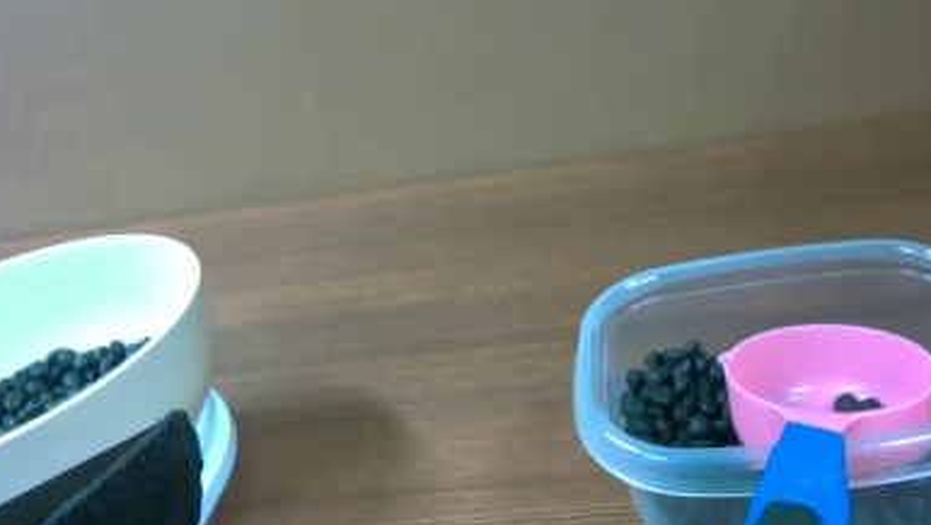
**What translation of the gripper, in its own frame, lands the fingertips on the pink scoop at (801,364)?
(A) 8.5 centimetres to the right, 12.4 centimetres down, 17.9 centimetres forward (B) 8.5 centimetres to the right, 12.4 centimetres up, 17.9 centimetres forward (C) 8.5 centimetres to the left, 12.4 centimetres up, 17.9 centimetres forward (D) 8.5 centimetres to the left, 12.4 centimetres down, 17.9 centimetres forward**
A

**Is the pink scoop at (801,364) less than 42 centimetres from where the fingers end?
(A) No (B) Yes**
B

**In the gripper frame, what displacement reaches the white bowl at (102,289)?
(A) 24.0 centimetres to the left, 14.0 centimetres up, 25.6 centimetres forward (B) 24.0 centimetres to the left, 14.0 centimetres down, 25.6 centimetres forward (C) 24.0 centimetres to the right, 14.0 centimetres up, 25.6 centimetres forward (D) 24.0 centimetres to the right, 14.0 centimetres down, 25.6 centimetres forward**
B

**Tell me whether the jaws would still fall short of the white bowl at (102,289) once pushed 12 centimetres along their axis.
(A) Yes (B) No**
A

